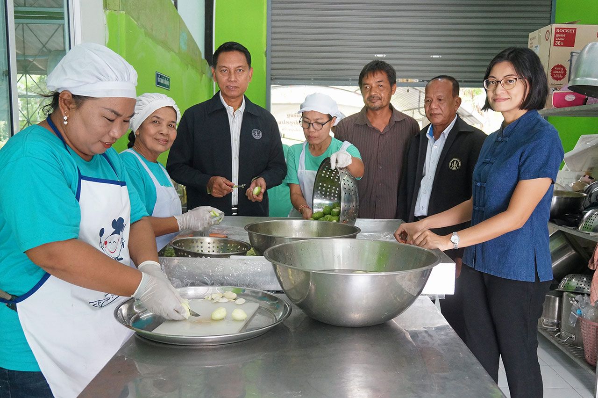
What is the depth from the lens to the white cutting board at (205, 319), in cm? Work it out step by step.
Edges: (152, 332), (258, 303)
Actual size across the line of sight ≈ 26.1 cm
Size in the image = √((258 − 152)² + (332 − 303)²) = 110 px
Focal length ≈ 470 px
Distance from the camera = focal length × actual size / size in the image = 470 × 26.1 / 110 = 111.5 cm
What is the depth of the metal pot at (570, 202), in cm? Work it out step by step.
Edges: (552, 197), (586, 197)
Actual size across the line of sight ≈ 23.7 cm
Size in the image = 586 − 552 = 34 px
Distance from the camera = focal length × actual size / size in the image = 470 × 23.7 / 34 = 327.6 cm
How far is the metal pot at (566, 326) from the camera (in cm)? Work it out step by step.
Edges: (568, 292), (570, 345)
Actual size across the line of sight ≈ 36.1 cm
Size in the image = √((570 − 568)² + (345 − 292)²) = 53 px
Distance from the camera = focal length × actual size / size in the image = 470 × 36.1 / 53 = 320.1 cm
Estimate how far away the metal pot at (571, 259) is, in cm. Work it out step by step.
Edges: (559, 230), (559, 281)
Actual size across the line of sight ≈ 39.2 cm
Size in the image = 281 − 230 = 51 px
Distance from the camera = focal length × actual size / size in the image = 470 × 39.2 / 51 = 361.3 cm
